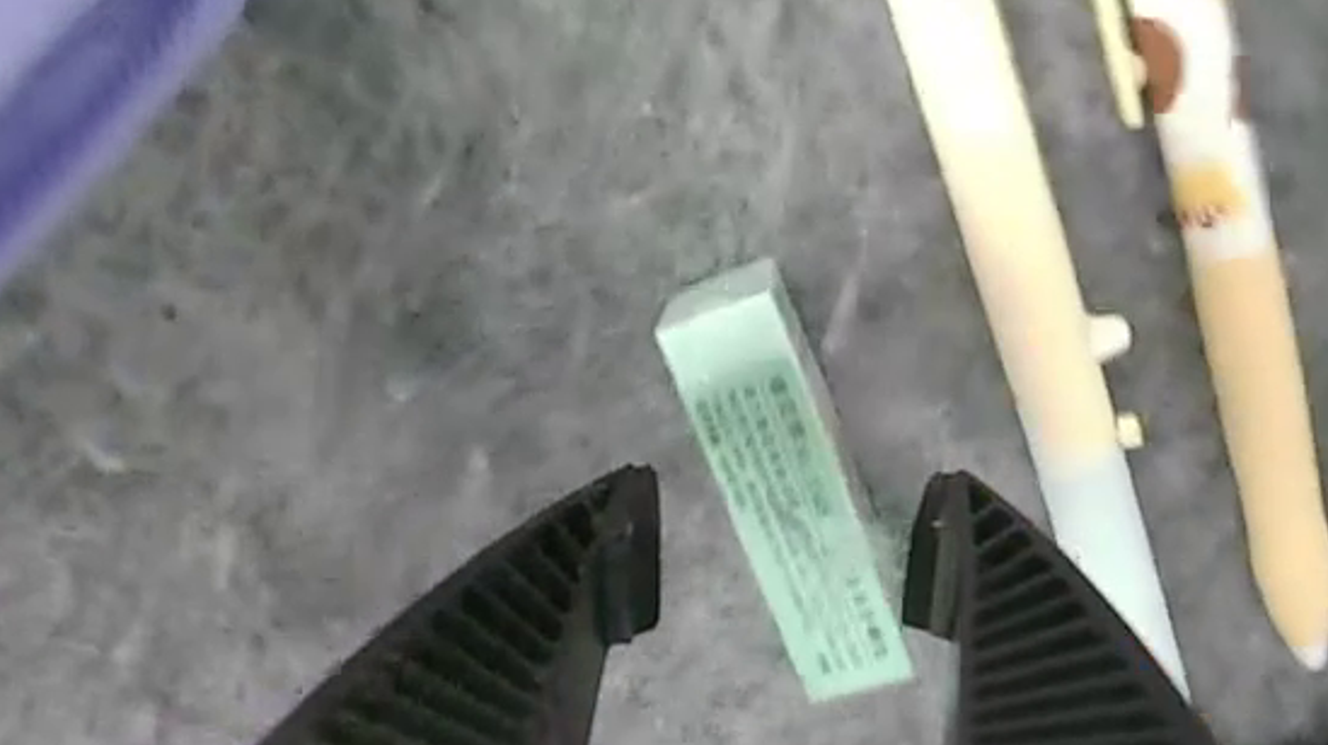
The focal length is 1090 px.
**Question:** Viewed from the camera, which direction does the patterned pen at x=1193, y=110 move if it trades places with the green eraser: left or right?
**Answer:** left

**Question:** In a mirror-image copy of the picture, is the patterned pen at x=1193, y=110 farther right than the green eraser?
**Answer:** no

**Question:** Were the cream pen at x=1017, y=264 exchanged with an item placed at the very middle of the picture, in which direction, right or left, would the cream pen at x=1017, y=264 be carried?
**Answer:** left

